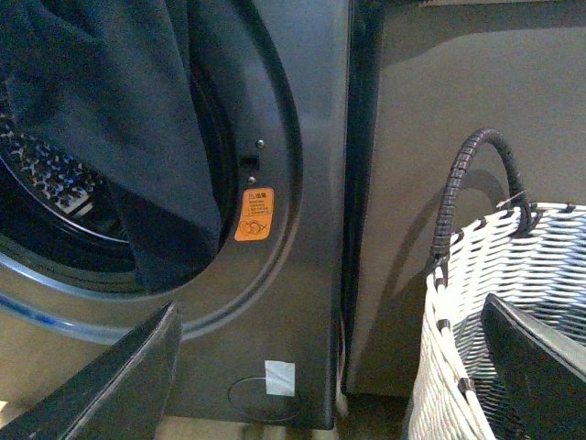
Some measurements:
In the pointing direction, the distance still to close between the jaws and the woven basket at pixel [522, 254] is 21.8 cm.
Straight-line range from the fingertips to the orange sticker at pixel [255, 222]: 28.1 cm.
In this image, the white tag at pixel [279, 373] sits on the gripper's left.
